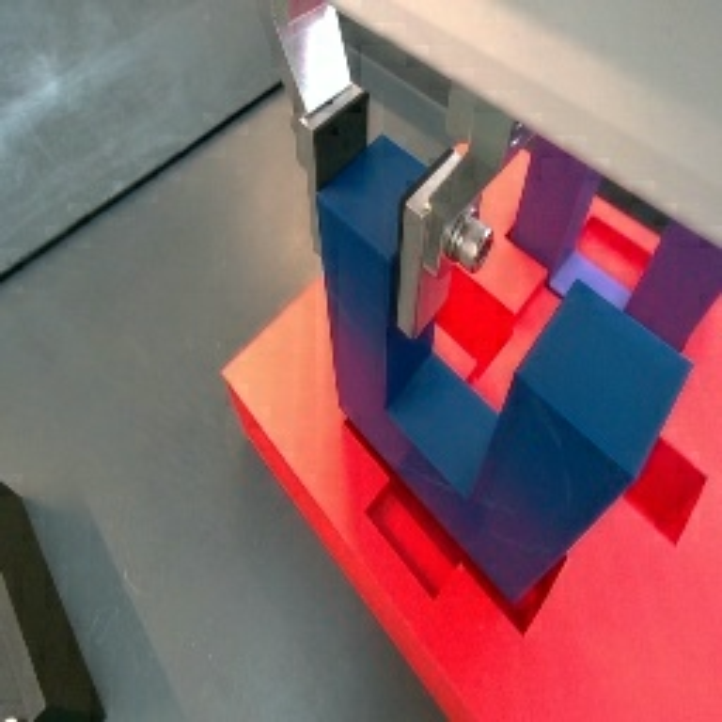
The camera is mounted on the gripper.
**Question:** Estimate the true distance between the point at (260, 554) and the point at (21, 509). (in millimetres)
**Answer:** 145 millimetres

**Question:** Measured from the camera, is the point at (274, 148) farther than the point at (21, 509)?
**Answer:** yes

**Question:** What distance separates the point at (260, 554) from the camera? (in millimetres)
**Answer:** 245 millimetres

